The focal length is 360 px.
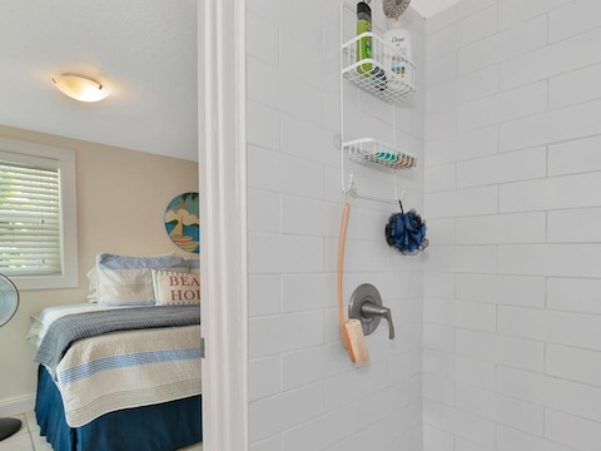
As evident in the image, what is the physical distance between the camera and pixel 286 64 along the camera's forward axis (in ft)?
3.30

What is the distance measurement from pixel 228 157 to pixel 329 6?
0.61m

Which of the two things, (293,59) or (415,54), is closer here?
(293,59)

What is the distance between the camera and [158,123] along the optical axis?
122 inches

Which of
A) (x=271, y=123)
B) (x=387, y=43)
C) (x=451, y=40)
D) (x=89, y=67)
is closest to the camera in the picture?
(x=271, y=123)

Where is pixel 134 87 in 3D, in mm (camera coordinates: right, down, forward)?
(-1037, -875, 2476)

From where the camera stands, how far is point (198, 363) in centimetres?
230

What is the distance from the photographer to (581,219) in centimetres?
103

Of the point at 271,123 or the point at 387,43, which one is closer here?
the point at 271,123

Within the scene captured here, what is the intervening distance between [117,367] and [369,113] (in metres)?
1.84

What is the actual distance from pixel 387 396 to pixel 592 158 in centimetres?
103

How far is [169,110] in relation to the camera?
2.84 meters

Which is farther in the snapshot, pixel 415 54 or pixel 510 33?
pixel 415 54

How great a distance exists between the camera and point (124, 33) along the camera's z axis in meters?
1.91

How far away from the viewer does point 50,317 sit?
2687mm

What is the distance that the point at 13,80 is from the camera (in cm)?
246

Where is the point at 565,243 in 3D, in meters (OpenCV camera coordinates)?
(0.84, 0.06, 1.06)

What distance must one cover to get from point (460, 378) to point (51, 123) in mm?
3422

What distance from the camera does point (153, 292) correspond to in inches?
120

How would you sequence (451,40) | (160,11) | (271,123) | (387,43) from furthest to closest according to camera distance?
(160,11), (451,40), (387,43), (271,123)

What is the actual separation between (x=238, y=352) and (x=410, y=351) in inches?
30.3

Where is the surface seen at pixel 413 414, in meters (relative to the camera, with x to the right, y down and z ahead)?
(0.45, 0.75, 1.37)

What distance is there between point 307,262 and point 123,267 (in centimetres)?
249
